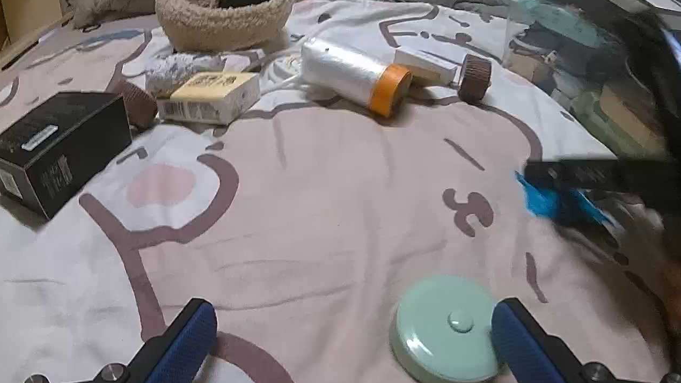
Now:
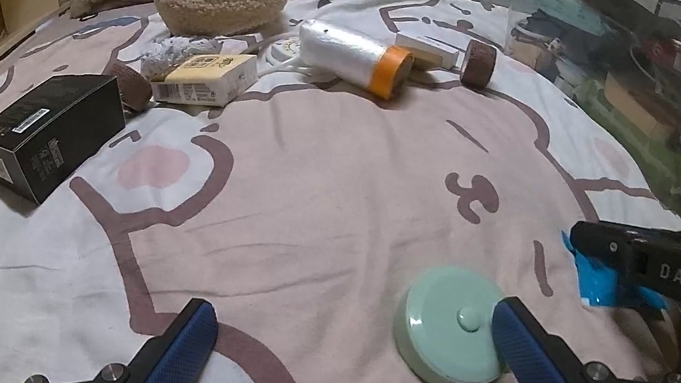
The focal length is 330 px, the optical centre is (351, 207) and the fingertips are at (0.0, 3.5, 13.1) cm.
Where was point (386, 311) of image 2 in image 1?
[384, 322]
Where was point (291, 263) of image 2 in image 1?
[294, 278]
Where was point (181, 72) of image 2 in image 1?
[186, 90]
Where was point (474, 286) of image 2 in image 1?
[469, 292]
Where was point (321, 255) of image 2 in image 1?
[322, 270]
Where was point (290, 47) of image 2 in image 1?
[292, 64]
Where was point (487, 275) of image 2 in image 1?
[482, 284]
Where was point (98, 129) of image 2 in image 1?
[105, 145]
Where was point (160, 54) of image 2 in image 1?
[165, 71]
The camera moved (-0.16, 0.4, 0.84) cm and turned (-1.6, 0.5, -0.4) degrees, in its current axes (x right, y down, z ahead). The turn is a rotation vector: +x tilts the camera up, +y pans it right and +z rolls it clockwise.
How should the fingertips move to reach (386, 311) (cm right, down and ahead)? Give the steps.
In image 1: (384, 322)
Lens distortion: small
Corrected for the turn = (384, 322) rotated by (1.6, -0.5, 0.4) degrees = (380, 312)
Parallax in x = 380 - 386 = -6 px, too small to triangulate
Depth by eye ~ 11.7 cm
Right of the camera = (x - centre x) * depth / focal length = (386 - 351) * 11.7 / 330 = 1.2 cm
Down from the camera = (y - centre y) * depth / focal length = (311 - 207) * 11.7 / 330 = 3.7 cm
From the fingertips = (right, down, depth) - fingertips = (1.2, 3.7, 11.7) - (0.0, 3.5, 13.1) = (1.2, 0.2, -1.4) cm
Between the fingers? yes
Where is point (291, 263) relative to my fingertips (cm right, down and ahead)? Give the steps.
In image 1: (294, 278)
Lens distortion: small
Corrected for the turn = (294, 278) rotated by (1.6, -0.5, 0.4) degrees = (291, 268)
Parallax in y = 268 - 263 = 5 px, too small to triangulate
Depth by eye ~ 13.1 cm
Right of the camera = (x - centre x) * depth / focal length = (291 - 351) * 13.1 / 330 = -2.4 cm
Down from the camera = (y - centre y) * depth / focal length = (263 - 207) * 13.1 / 330 = 2.2 cm
From the fingertips = (right, down, depth) - fingertips = (-2.4, 2.2, 13.1) - (0.0, 3.5, 13.1) = (-2.4, -1.3, 0.0) cm
Between the fingers? maybe
